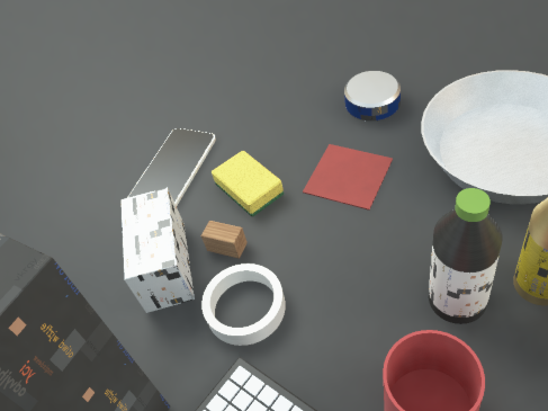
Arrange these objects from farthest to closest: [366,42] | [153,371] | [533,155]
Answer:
[366,42] → [533,155] → [153,371]

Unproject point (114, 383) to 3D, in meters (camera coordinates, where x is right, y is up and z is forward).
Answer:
(-0.142, -0.159, 0.524)

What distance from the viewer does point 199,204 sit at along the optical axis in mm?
808

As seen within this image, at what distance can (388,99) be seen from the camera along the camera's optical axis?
0.83 m

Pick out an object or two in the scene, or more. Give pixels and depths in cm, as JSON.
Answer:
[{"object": "pan", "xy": [521, 132], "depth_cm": 79.2}, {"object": "tile", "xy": [348, 176], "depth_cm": 79.4}, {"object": "sponge", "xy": [248, 182], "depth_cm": 78.1}]

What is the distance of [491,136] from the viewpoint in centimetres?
79.6

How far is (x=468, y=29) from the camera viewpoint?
3.168 feet

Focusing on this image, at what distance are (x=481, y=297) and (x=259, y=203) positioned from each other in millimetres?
310

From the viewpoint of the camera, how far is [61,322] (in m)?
0.44

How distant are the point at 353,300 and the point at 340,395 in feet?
0.38

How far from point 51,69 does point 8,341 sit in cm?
80.1

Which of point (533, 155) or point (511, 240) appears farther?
point (533, 155)

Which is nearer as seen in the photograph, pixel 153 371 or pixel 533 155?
pixel 153 371

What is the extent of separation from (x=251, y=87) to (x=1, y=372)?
0.65 m

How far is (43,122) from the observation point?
984 millimetres

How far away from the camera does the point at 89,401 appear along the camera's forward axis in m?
0.50

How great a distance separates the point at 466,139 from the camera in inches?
31.52

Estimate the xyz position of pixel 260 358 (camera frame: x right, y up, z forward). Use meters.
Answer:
(-0.015, -0.171, 0.646)
